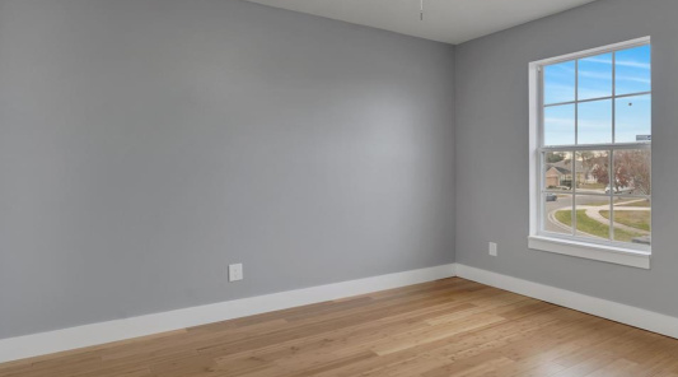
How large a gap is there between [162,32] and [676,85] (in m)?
3.64

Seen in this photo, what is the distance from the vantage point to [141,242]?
12.0ft

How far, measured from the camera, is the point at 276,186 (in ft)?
13.4

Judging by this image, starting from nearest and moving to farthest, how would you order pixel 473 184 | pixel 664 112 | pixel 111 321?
pixel 664 112 < pixel 111 321 < pixel 473 184

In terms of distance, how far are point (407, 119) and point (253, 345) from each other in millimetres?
2477

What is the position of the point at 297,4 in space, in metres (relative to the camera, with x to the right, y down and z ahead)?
(-0.32, -1.49, 3.92)

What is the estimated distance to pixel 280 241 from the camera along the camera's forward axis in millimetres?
4128

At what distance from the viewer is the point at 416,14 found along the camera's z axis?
3.97 meters

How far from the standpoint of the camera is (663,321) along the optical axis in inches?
120

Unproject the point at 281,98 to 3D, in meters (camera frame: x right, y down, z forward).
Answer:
(-0.44, -0.75, 4.08)

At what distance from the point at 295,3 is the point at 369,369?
9.11 feet

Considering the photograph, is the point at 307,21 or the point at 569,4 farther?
the point at 307,21

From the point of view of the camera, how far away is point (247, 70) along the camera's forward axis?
3.94 meters

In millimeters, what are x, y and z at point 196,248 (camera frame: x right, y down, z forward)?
(-1007, 431, 3821)

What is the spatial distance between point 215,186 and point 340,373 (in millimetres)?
1737

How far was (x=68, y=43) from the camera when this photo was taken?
11.2ft

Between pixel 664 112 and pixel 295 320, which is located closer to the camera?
pixel 664 112

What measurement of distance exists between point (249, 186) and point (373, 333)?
149cm

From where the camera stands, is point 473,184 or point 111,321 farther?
point 473,184

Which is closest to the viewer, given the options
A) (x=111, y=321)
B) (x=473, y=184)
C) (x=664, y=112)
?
(x=664, y=112)

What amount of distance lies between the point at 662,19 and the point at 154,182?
12.3ft

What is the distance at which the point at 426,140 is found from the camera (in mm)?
4810

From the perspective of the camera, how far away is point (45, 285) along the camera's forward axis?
11.2 ft
